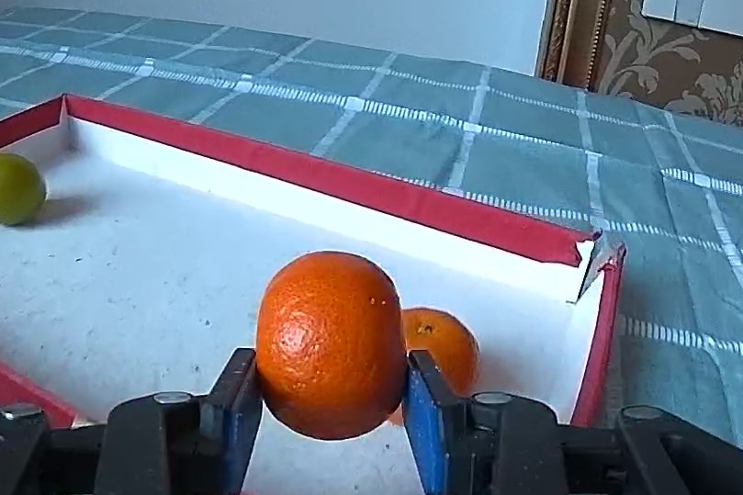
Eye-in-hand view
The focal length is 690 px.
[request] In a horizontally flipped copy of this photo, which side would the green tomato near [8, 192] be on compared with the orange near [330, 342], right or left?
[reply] right
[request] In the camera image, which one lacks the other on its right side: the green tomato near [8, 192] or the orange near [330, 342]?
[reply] the orange
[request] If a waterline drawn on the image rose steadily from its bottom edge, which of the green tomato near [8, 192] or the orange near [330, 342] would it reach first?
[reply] the orange
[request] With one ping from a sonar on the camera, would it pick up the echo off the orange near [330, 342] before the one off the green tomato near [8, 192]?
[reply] yes
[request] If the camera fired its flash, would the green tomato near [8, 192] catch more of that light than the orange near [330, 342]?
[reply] no
